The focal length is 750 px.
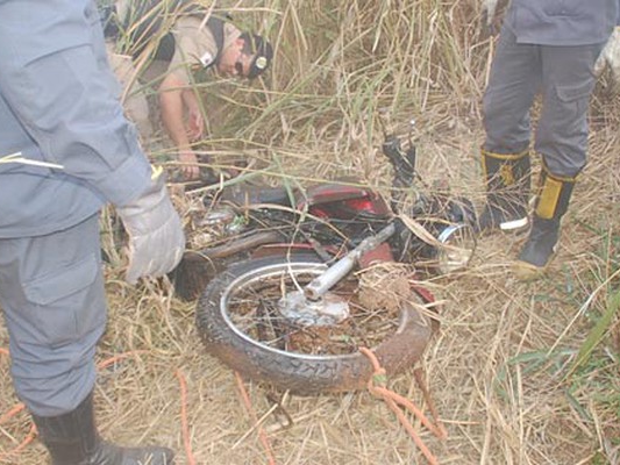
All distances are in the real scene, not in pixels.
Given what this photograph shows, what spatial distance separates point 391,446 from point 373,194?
0.90 metres

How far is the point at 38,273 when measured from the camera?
5.48 feet

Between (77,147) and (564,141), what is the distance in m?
1.85

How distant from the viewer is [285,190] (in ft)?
8.97

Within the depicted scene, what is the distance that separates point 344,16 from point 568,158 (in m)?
1.47

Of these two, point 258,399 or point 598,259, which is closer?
point 258,399

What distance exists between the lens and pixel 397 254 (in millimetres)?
2622

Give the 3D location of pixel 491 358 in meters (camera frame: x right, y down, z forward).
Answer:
(0.58, 0.40, 2.43)

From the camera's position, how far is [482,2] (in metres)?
3.88

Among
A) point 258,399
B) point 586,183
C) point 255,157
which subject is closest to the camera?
point 258,399

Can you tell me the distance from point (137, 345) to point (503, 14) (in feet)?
8.22

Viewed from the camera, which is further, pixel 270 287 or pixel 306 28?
pixel 306 28

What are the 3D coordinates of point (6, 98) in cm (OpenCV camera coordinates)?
(-60, -26, 147)

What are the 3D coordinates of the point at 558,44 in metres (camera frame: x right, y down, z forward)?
(0.83, -0.62, 2.52)

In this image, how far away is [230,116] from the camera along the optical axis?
3.53 m

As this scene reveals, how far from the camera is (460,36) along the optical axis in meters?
3.99

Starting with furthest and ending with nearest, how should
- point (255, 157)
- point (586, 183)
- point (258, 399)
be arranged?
1. point (586, 183)
2. point (255, 157)
3. point (258, 399)

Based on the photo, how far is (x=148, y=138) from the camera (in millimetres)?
3132

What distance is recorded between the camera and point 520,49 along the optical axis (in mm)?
2744

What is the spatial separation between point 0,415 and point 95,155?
117cm

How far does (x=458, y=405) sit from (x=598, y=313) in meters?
0.60

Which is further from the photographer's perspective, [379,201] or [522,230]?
[522,230]

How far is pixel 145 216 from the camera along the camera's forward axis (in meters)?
1.72
